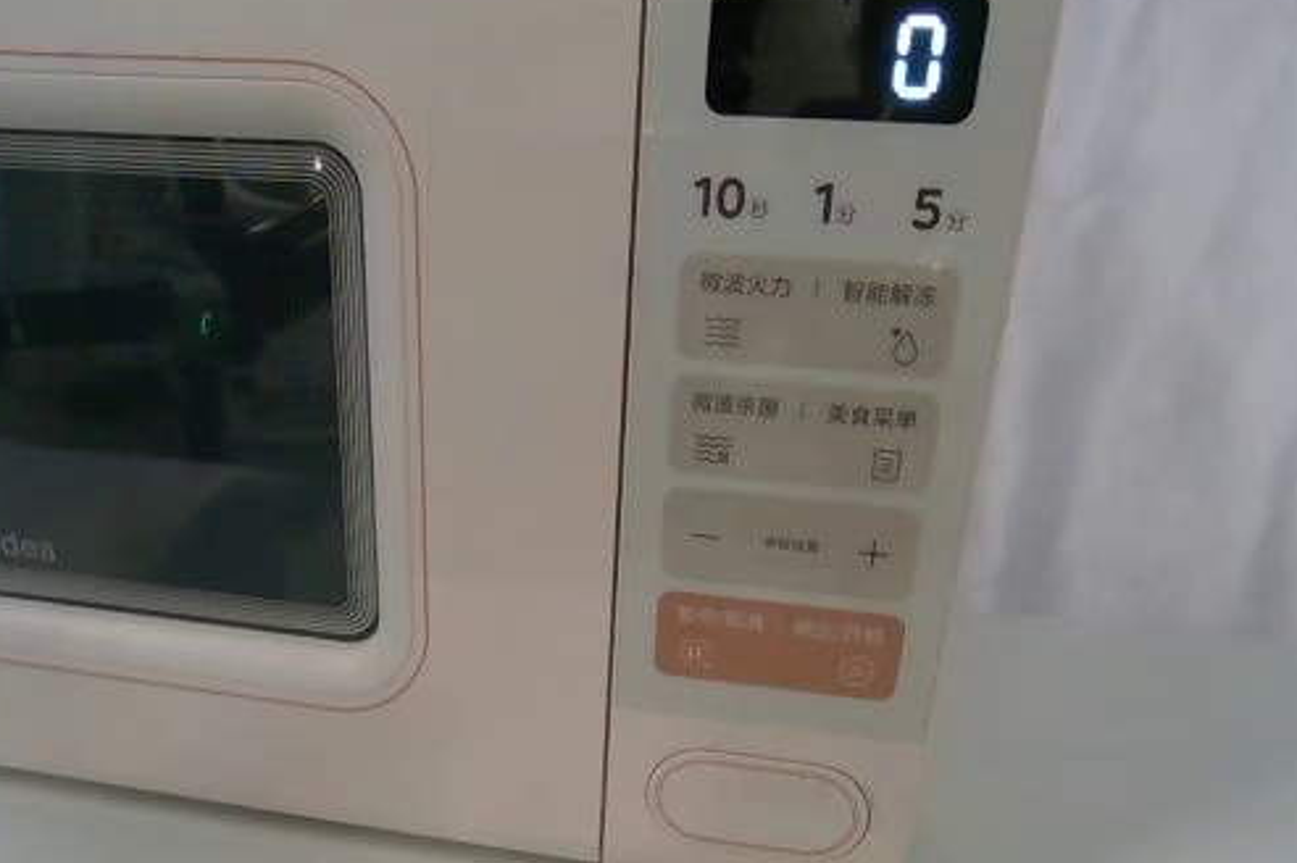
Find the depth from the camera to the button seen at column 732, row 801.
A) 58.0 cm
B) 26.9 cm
B) 26.9 cm
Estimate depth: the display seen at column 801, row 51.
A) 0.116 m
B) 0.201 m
B) 0.201 m
